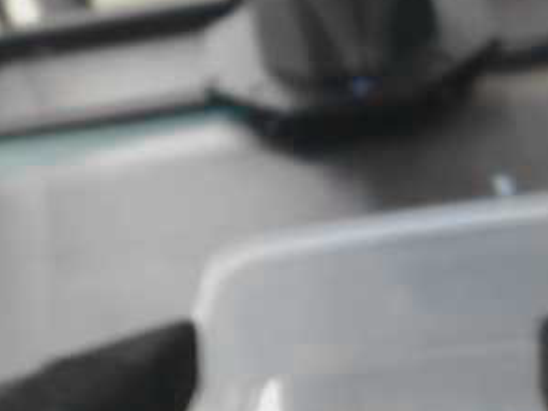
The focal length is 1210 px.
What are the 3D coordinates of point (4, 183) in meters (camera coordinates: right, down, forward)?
(-0.143, -0.011, 0.656)

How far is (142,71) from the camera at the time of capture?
2.485 ft

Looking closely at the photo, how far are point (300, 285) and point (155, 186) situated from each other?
175 millimetres

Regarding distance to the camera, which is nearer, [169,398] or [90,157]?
[169,398]

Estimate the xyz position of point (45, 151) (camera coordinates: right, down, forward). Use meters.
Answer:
(-0.128, -0.030, 0.693)

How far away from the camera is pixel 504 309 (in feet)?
1.61

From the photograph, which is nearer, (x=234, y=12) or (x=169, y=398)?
(x=169, y=398)

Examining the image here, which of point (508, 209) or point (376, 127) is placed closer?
point (508, 209)

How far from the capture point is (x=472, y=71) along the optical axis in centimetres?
67.2

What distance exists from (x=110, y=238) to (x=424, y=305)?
181 millimetres

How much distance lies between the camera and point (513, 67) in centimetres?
68.8

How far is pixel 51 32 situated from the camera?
802mm

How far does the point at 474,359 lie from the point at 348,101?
7.72 inches

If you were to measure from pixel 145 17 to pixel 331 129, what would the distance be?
0.20 m

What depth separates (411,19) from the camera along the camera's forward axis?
2.187 feet

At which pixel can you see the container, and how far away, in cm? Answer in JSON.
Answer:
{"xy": [444, 343], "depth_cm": 49.6}

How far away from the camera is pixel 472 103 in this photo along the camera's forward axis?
26.05 inches

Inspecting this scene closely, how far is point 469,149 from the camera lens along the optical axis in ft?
2.04
